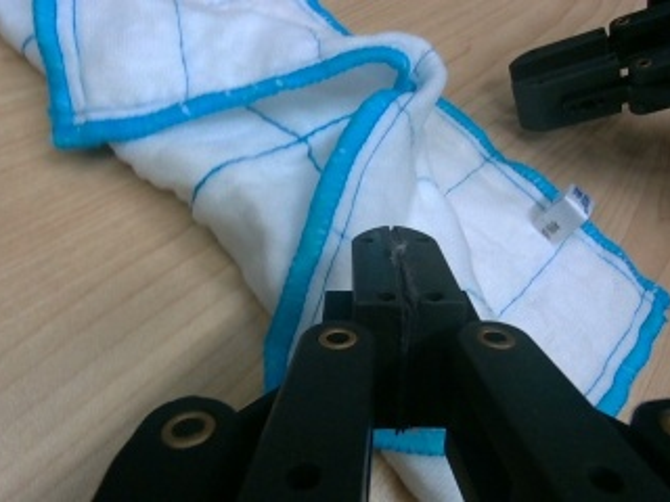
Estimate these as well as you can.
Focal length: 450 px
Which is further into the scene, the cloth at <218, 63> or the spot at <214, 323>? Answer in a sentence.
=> Between the cloth at <218, 63> and the spot at <214, 323>, the more distant from the lens is the cloth at <218, 63>.
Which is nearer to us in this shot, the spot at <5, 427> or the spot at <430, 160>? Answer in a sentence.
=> Of the spot at <5, 427> and the spot at <430, 160>, the shallower in depth is the spot at <5, 427>.
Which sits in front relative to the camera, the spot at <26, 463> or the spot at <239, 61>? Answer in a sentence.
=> Measured from the camera, the closer of the spot at <26, 463> and the spot at <239, 61> is the spot at <26, 463>.
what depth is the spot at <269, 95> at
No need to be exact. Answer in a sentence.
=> The camera sees the spot at <269, 95> at a depth of 157mm.
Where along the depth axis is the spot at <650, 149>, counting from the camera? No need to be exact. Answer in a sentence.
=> The estimated depth of the spot at <650, 149> from the camera is 233mm.
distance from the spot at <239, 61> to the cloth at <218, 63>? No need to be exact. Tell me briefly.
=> Straight-line distance, the spot at <239, 61> to the cloth at <218, 63>: 7mm.
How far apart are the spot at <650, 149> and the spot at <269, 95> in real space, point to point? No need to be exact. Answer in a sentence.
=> The distance from the spot at <650, 149> to the spot at <269, 95> is 203mm.
